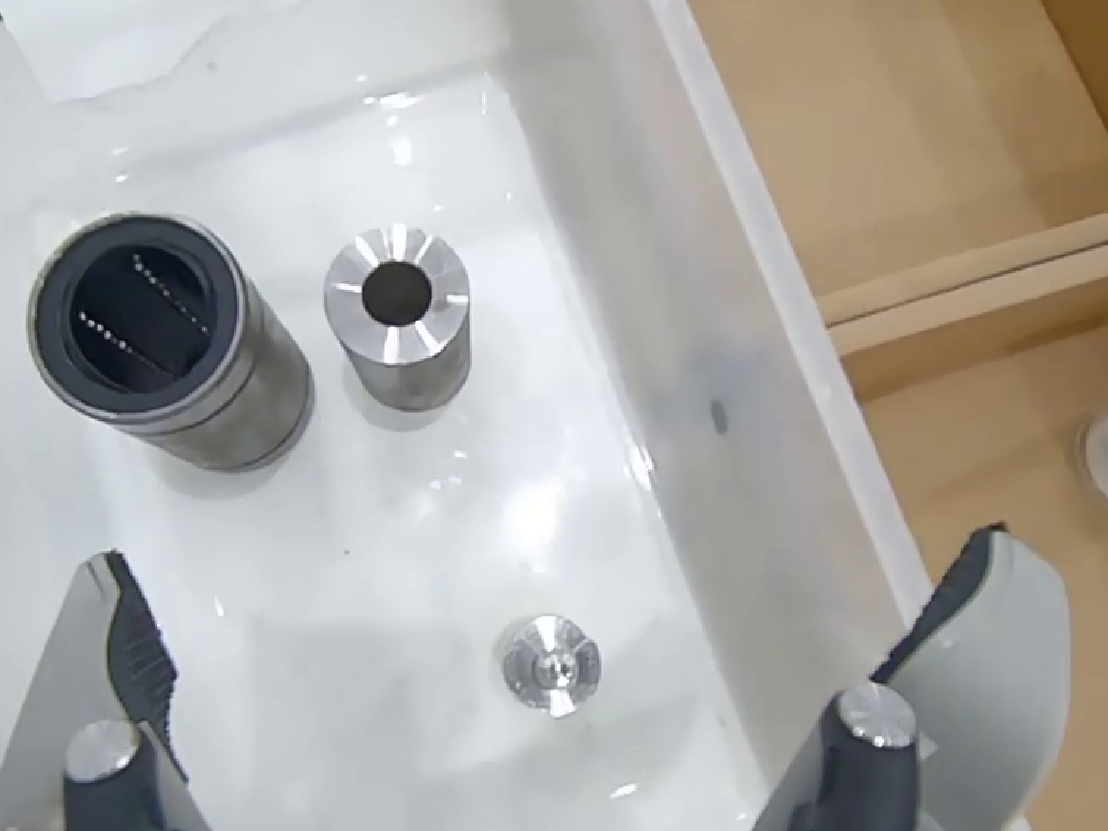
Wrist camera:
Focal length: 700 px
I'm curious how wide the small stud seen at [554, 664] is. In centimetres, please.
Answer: 3.4 centimetres.
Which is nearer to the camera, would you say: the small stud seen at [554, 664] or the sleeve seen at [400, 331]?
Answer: The sleeve.
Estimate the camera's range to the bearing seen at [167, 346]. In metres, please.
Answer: 0.199 metres.
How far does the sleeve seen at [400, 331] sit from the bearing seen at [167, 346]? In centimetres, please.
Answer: 7.0 centimetres.
